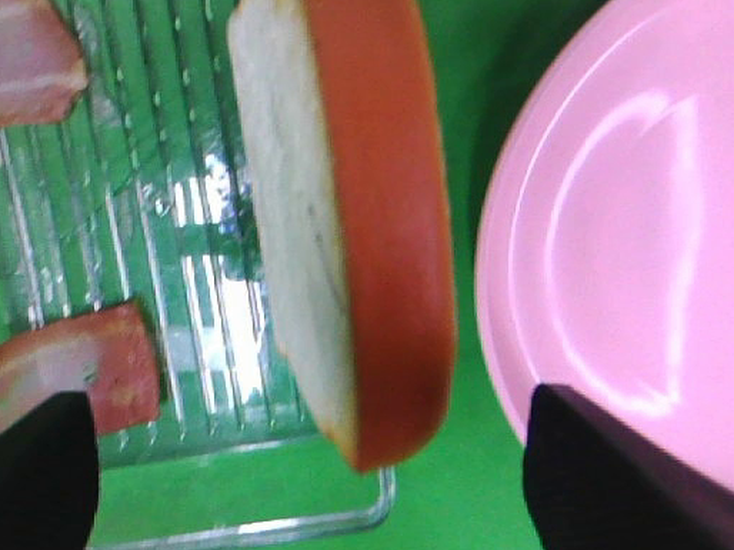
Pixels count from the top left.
Operator: Is the plate at (654,226) left or right of the gripper, and by how much?
Options: left 12 centimeters | right 12 centimeters
Robot: right 12 centimeters
Operator: How far is the plate at (654,226) beyond where the jaws currently end, along the gripper axis?
Options: 6 centimeters | 27 centimeters | 12 centimeters
Robot: 12 centimeters
